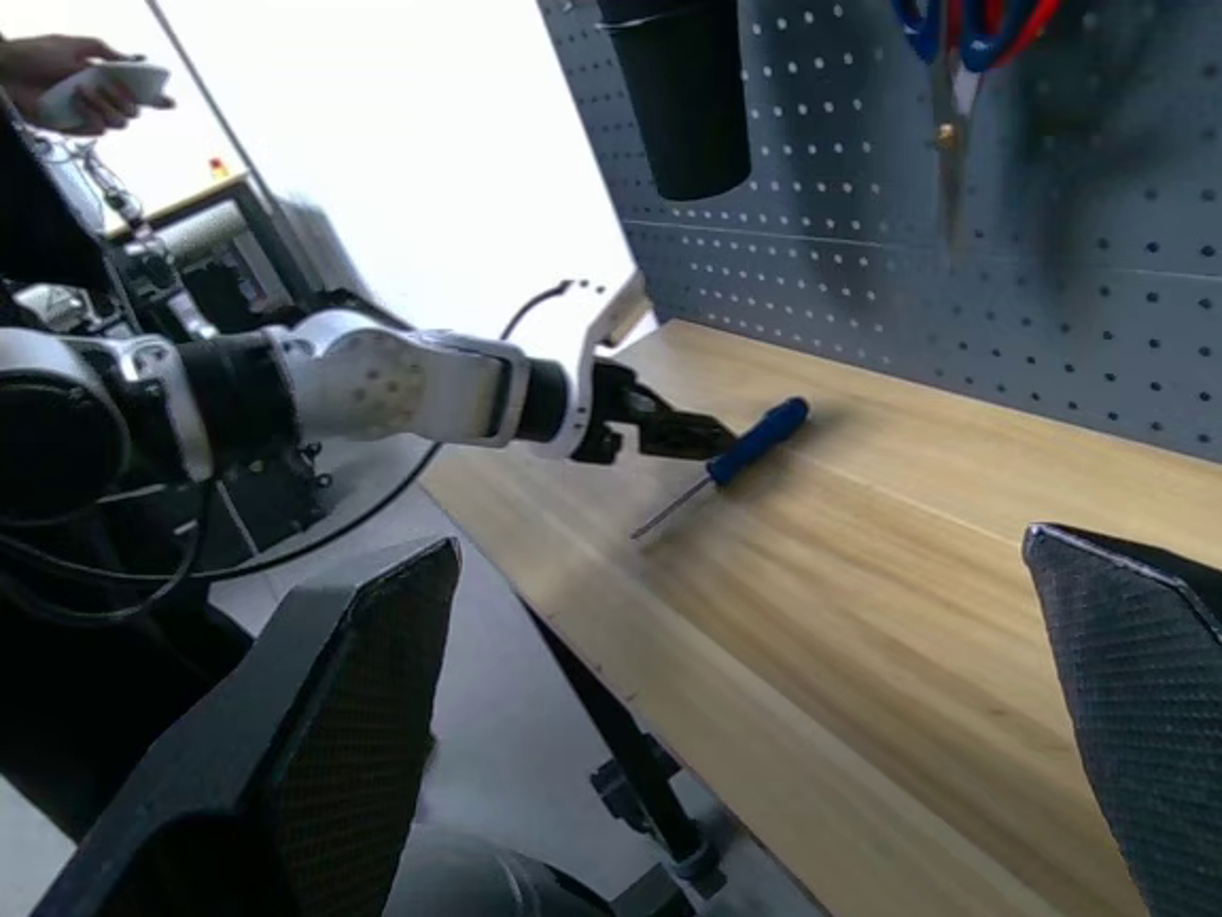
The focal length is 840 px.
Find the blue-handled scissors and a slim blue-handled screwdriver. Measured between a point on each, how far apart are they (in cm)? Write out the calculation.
Blue-handled scissors: pixel (979, 30), depth ≈ 35.0 cm
Slim blue-handled screwdriver: pixel (786, 419), depth ≈ 56.5 cm
Difference in the image plane ≈ 15.2 cm
Depth difference = 56.5 - 35.0 = 21.5 cm
Straight-line distance = √(difference in the image plane² + depth difference²) = √(15.2² + 21.5²) = 26.3 cm
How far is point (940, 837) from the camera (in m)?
0.30
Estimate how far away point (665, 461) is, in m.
0.60
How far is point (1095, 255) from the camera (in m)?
0.39
